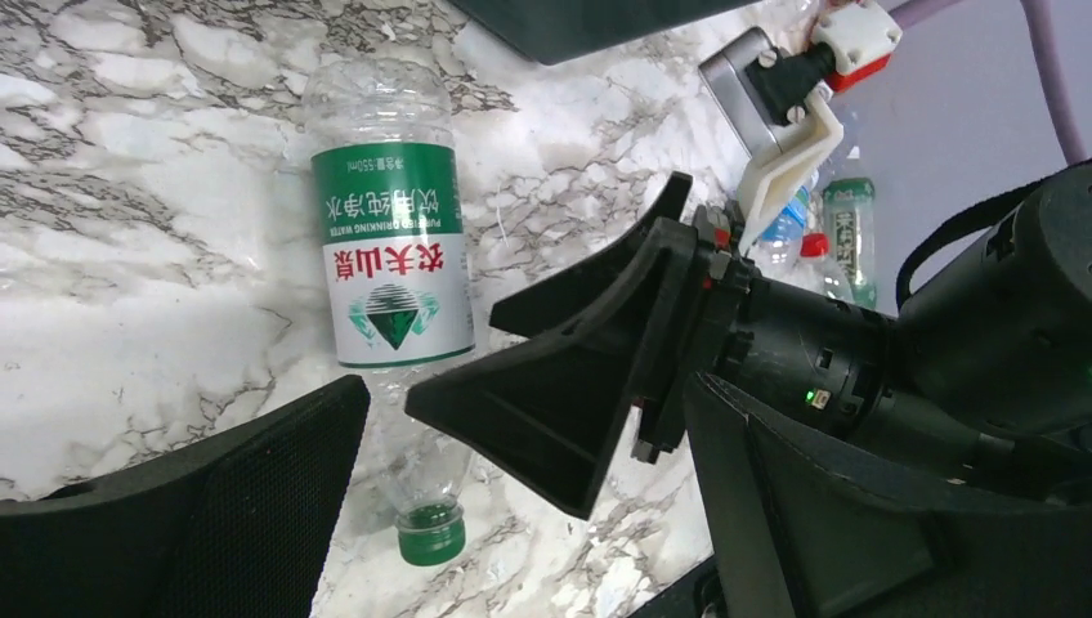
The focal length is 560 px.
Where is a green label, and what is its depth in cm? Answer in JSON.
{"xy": [384, 183], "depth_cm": 22.4}
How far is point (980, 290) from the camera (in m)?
0.150
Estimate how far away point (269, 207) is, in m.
0.248
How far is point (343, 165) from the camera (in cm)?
22.2
